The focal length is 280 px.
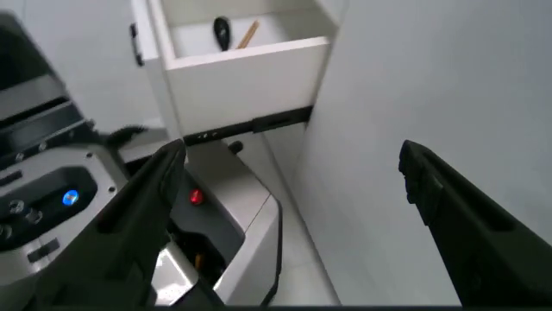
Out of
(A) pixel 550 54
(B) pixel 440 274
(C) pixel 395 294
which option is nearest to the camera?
(A) pixel 550 54

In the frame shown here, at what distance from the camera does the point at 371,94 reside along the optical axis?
1.059 feet

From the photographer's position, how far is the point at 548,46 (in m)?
0.161

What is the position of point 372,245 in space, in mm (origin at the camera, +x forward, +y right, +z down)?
(418, 145, 134)

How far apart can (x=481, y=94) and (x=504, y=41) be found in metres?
0.038

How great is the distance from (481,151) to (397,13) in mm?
140

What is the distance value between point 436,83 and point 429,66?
0.050ft

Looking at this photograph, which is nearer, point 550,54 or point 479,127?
point 550,54

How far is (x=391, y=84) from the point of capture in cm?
28.8

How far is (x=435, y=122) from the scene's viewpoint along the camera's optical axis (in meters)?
0.249

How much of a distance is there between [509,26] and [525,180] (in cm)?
10.3

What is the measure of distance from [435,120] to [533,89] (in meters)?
0.078

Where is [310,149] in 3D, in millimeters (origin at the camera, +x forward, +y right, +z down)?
(542, 68, -13)

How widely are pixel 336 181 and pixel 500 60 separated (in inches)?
12.15

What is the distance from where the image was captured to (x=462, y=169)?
0.780 ft

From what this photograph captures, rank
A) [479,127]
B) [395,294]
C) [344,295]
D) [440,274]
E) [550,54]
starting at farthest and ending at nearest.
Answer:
1. [344,295]
2. [395,294]
3. [440,274]
4. [479,127]
5. [550,54]

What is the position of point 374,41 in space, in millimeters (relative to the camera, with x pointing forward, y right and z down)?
(291, 104, -119)

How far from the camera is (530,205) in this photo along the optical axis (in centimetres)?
19.5

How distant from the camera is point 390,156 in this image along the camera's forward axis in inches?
12.71

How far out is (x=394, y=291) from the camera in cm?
39.6

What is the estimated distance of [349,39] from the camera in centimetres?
32.9

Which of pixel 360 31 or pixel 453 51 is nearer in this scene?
pixel 453 51

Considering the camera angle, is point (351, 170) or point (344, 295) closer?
point (351, 170)
